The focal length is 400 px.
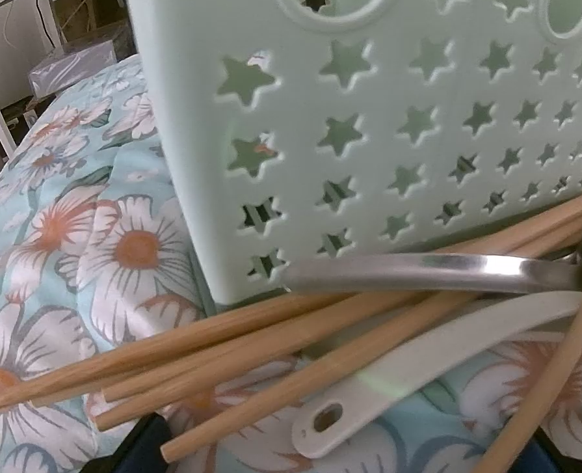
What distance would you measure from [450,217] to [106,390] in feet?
0.366

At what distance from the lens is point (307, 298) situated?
0.351ft

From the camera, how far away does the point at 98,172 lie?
7.55 inches

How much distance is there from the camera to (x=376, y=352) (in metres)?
0.096

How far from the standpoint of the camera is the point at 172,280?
133 millimetres

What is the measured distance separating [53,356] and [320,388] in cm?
9.1

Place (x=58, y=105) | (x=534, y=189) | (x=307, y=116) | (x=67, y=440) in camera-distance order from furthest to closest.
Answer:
(x=58, y=105)
(x=534, y=189)
(x=67, y=440)
(x=307, y=116)

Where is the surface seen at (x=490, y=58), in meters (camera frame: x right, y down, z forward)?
(0.043, -0.043, 0.076)

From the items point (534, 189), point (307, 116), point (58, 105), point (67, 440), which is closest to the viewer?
point (307, 116)

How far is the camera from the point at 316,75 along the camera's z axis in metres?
0.069

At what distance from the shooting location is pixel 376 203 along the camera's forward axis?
0.099 metres

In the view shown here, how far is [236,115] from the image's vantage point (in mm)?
70

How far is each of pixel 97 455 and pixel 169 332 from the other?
0.045 metres

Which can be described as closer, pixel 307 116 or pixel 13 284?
pixel 307 116

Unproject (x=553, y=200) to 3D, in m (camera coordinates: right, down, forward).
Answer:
(0.099, -0.018, 0.129)

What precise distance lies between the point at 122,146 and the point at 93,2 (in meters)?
1.604

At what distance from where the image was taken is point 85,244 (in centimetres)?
14.5

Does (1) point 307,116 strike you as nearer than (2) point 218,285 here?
Yes

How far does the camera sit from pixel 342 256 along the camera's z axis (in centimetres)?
10.8

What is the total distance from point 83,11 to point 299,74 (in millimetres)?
1725

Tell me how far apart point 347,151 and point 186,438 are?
0.078 m

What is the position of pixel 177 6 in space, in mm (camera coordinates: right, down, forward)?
(-18, -36, 53)

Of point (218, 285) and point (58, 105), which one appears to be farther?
point (58, 105)
